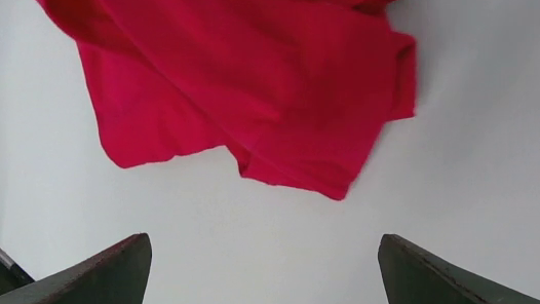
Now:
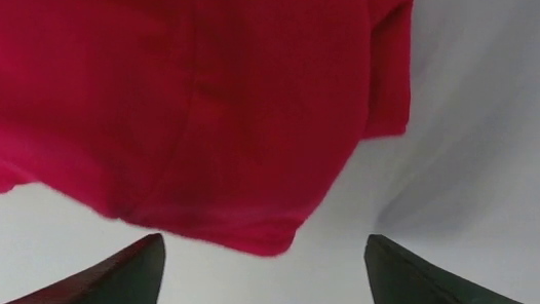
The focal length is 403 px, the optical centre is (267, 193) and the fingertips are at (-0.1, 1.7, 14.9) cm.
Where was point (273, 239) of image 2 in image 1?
[336, 184]
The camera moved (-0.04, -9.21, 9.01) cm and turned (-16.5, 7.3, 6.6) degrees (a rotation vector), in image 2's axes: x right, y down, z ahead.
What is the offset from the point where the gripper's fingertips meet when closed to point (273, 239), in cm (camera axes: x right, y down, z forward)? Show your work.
Match in image 1: (336, 184)
Lens distortion: small
With the camera's turn undone = (336, 184) rotated by (16.5, -7.3, -6.6) degrees = (278, 59)
Disparity in y = 59 − 239 = -180 px
Pixels from centre = 59 − 193 = -134 px
Depth = (focal length × move down − pixels from centre × move ahead) ÷ disparity = (403 × (-9.21) − (-134) × 9.01) ÷ (-180) = (-3711.63 − (-1207.34)) ÷ (-180) = -2504.29 ÷ (-180) = 13.9 cm
Right of the camera = (x − centre x) × depth ÷ focal length = (273 − 267) × 13.9 ÷ 403 = 0.2 cm
Down from the camera = (y − centre y) × depth ÷ focal length = (239 − 193) × 13.9 ÷ 403 = 1.6 cm
From the fingertips = (right, down, depth) − fingertips = (0.2, 1.6, 13.9) − (-0.1, 1.7, 14.9) = (0.3, -0.1, -1.0) cm
Between the fingers? yes
